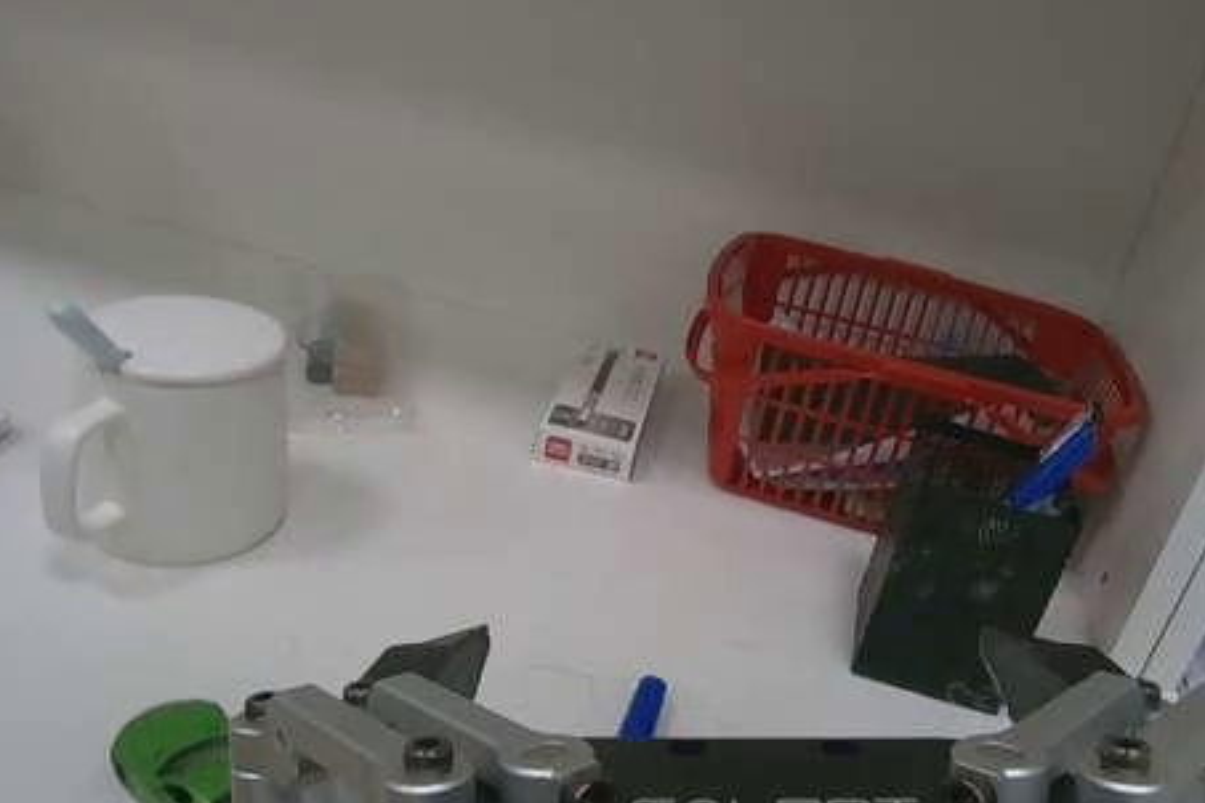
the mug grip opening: 3.7 in
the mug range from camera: 17.1 in
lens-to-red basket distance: 21.3 in
